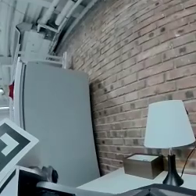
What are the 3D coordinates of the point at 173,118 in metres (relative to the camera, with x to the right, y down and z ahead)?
(0.258, 0.062, 0.350)

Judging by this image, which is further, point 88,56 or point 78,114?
point 88,56

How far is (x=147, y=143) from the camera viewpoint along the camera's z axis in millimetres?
402

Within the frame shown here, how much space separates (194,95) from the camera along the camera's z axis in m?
0.430

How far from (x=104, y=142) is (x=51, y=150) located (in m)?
0.425

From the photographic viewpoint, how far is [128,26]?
880mm

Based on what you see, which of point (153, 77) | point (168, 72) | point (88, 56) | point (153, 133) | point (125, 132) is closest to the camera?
point (153, 133)

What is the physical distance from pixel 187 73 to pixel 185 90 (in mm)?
84

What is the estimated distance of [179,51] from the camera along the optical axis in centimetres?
52.2

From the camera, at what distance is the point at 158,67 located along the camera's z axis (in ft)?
2.045

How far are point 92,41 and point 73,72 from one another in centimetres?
47.5

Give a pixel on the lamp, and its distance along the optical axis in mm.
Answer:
[168,124], 350 mm

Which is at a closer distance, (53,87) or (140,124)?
(140,124)

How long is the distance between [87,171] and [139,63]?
899 millimetres

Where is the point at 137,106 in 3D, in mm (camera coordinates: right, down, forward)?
(242, 48, 717)

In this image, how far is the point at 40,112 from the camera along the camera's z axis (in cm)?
83.3

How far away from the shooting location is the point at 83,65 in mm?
1406

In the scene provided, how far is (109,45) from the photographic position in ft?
3.402
